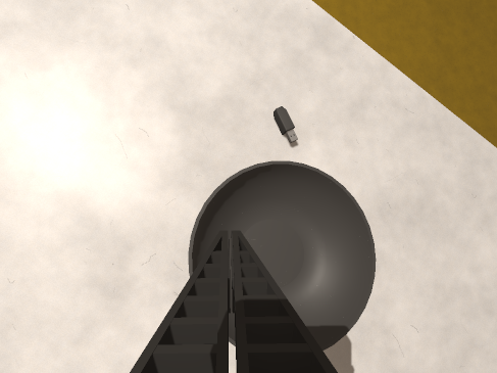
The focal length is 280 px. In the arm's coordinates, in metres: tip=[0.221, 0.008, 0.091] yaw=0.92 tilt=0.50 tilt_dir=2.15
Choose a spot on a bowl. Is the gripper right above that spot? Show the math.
Bowl: at (296, 241)
Where the gripper would land: (207, 241)
Offset right in the picture ≈ 0.092 m
Offset up in the picture ≈ -0.003 m
Picture right, in the arm's axes = (cos(yaw), sin(yaw)) = (cos(0.92), sin(0.92)) = (0.606, 0.796)
Picture up, in the arm's axes = (-sin(yaw), cos(yaw)) = (-0.796, 0.606)
Move = offset right × picture right + offset up × picture up = 0.092 × (0.606, 0.796) + (-0.003) × (-0.796, 0.606) = (0.058, 0.071) m
New position = tip + move = (0.221, 0.008) + (0.058, 0.071) = (0.279, 0.079) m
Distance to move = √(0.058² + 0.071²) = 0.092 m
Lined up (within 0.02 m)? 0.092 ≥ 0.02, so no
